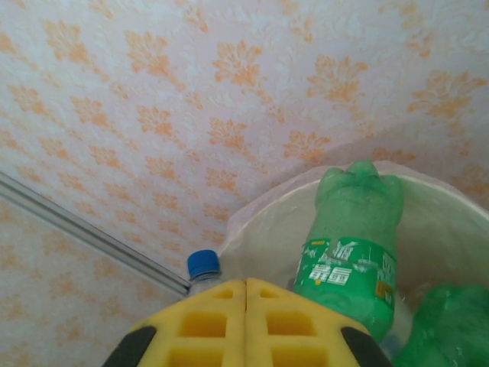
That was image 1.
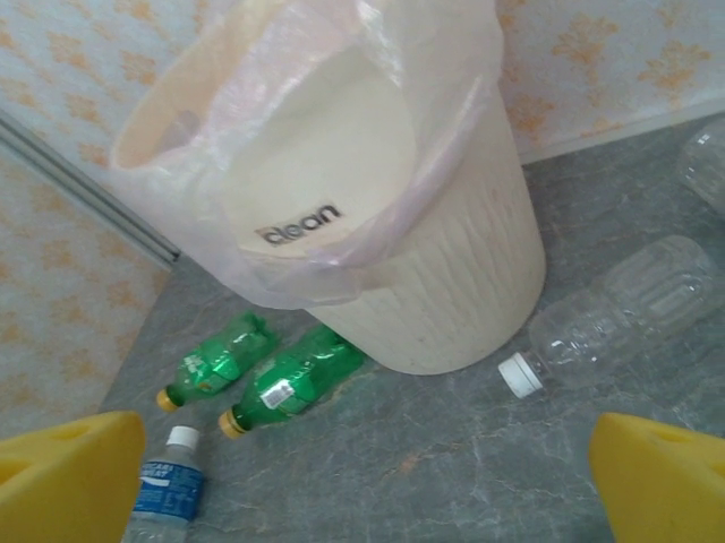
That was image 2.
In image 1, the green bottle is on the right.
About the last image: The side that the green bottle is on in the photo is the left.
